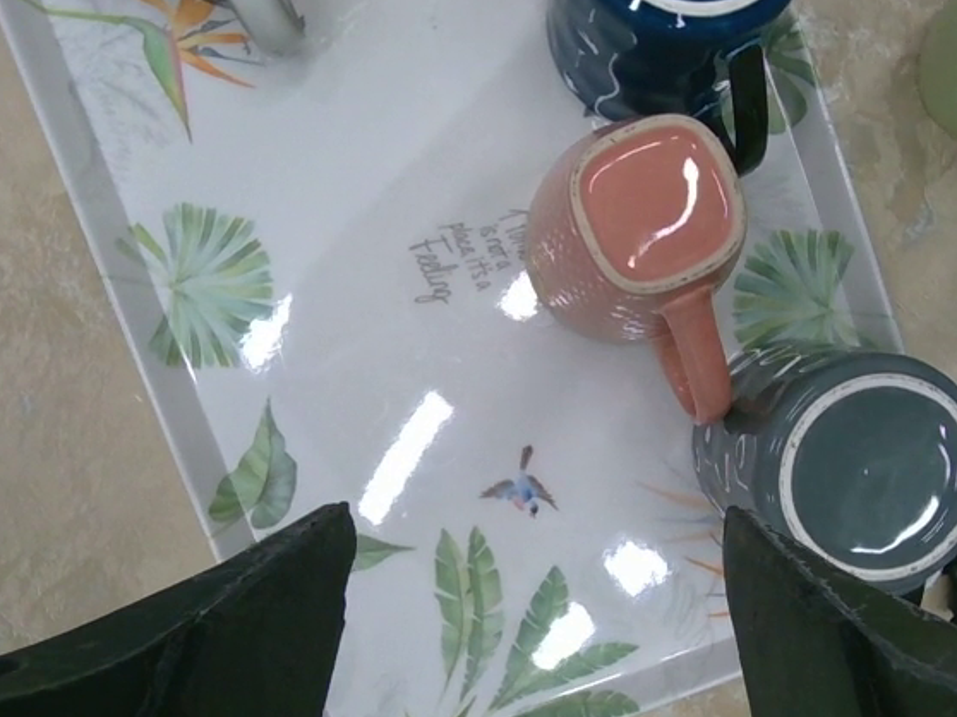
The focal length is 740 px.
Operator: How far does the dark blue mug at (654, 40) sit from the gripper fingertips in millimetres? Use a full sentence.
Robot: Measured at the fingertips, my distance to the dark blue mug at (654, 40) is 175 mm.
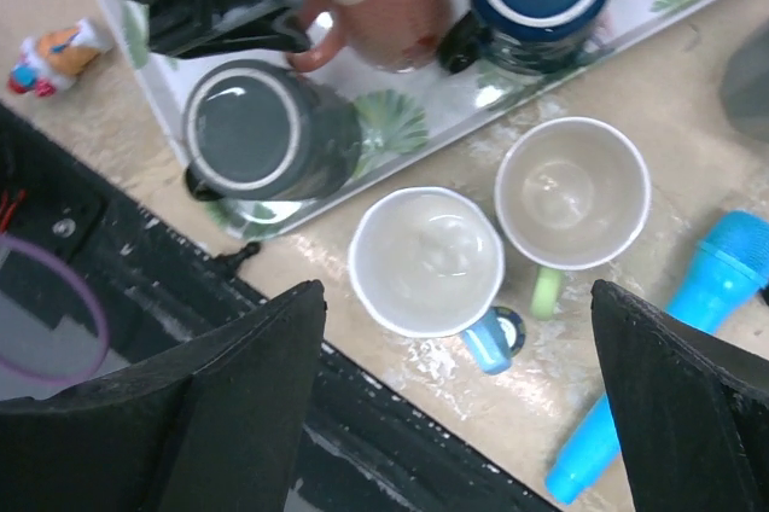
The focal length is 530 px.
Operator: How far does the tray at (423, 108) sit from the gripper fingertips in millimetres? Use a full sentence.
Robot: Measured at the fingertips, my distance to the tray at (423, 108) is 258 mm.
